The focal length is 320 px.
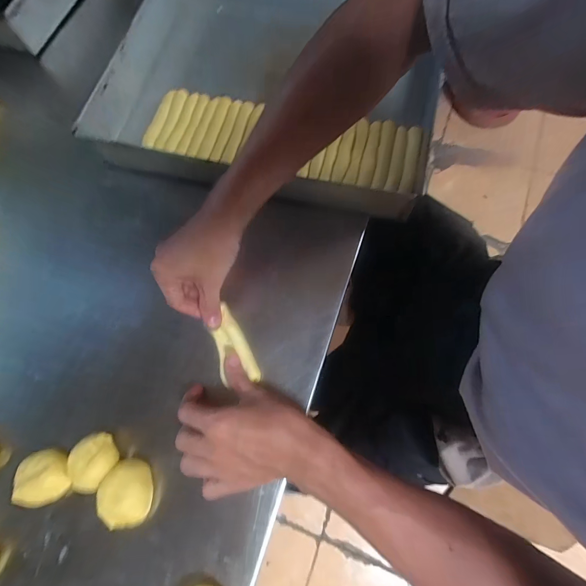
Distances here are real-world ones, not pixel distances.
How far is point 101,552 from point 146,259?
0.942 feet

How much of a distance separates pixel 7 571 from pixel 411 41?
22.15 inches

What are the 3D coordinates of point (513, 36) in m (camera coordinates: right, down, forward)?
(0.134, -0.155, 0.195)

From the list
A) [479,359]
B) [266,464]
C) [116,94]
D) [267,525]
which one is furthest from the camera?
[116,94]

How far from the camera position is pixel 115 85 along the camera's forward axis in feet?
1.342

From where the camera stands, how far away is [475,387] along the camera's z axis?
0.317 m

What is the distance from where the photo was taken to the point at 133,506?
28.9 cm

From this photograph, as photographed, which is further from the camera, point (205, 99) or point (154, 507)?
point (205, 99)

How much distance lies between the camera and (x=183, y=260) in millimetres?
288

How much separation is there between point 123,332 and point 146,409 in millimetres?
88

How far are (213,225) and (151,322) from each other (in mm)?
153

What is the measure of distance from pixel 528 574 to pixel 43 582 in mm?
393

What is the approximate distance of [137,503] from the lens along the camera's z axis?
0.291 m

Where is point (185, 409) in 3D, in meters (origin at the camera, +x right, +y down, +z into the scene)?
(-0.098, 0.106, 0.292)

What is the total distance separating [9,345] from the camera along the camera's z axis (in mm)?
356

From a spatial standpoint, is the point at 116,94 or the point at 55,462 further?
the point at 116,94

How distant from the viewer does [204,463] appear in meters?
0.279

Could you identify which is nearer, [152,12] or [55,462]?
[55,462]

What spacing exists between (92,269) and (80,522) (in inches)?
10.13

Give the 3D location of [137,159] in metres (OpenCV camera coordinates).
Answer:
(-0.185, -0.159, 0.386)

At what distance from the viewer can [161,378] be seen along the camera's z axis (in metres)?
0.346

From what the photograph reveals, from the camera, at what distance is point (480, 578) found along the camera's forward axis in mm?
214

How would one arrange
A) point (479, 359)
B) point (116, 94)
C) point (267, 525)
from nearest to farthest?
1. point (267, 525)
2. point (479, 359)
3. point (116, 94)
